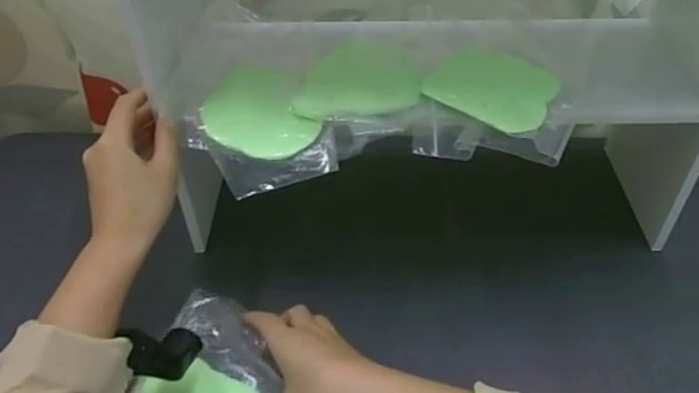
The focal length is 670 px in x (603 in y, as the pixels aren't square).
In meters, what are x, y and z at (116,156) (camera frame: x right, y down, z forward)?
(-0.154, -0.030, 0.440)

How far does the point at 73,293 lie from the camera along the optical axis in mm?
411

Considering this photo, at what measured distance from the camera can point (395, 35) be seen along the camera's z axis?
53.9 cm

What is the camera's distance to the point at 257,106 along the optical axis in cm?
48.1

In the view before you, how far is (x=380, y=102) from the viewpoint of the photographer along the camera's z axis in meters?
0.472

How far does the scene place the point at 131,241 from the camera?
1.397 ft

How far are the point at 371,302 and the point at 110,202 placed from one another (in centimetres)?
23.5

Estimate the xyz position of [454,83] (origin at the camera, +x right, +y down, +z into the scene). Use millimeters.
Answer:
(78, -93, 486)

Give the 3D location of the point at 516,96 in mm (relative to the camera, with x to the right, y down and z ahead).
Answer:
(121, -81, 476)

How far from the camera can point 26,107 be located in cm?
77.1

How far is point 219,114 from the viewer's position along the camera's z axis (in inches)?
18.74

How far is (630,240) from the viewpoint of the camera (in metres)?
0.620

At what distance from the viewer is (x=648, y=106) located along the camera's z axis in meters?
0.477
